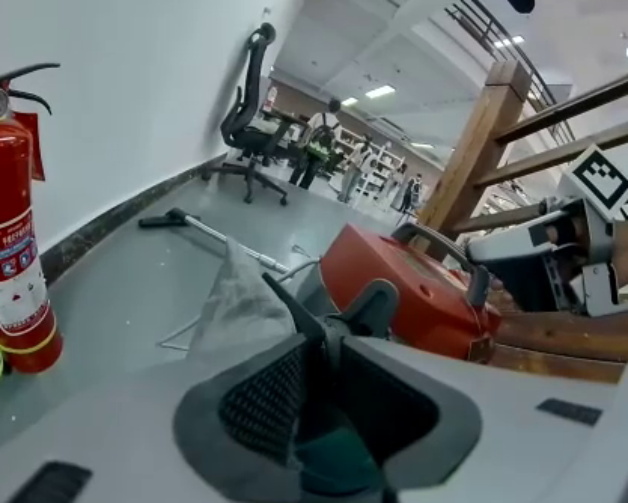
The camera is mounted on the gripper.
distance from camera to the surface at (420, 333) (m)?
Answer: Around 0.159 metres.
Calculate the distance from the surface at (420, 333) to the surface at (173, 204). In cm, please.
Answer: Estimated: 116.9 centimetres.
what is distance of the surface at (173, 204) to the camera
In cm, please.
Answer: I'd say 99.5 centimetres.
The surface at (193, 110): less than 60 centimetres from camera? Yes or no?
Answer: no
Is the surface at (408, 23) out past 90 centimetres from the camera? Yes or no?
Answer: yes
